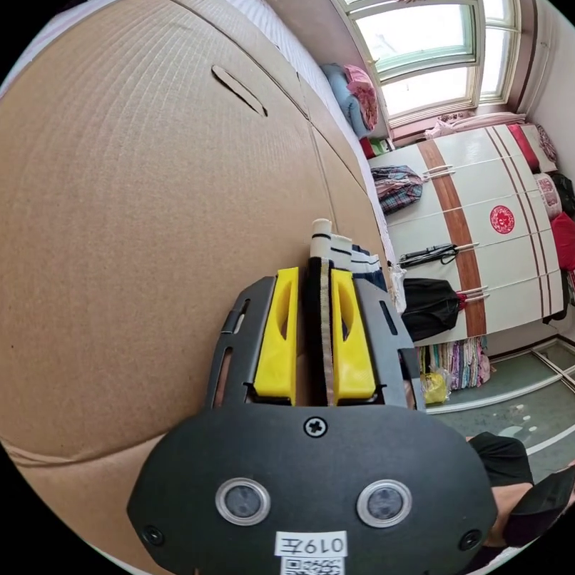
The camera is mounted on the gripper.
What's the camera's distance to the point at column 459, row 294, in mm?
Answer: Measured from the camera, the point at column 459, row 294 is 2417 millimetres away.
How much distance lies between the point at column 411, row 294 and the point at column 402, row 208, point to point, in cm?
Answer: The real-world distance between the point at column 411, row 294 and the point at column 402, row 208 is approximately 155.5 centimetres.
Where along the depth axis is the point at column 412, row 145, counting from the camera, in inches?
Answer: In this image, the depth of the point at column 412, row 145 is roughly 111.0 inches.
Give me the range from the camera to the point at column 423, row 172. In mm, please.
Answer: Looking through the camera, the point at column 423, row 172 is about 2743 millimetres away.
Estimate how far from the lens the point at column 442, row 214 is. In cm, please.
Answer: The depth of the point at column 442, row 214 is 260.9 centimetres.
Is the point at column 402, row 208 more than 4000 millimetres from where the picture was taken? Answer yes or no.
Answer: No.
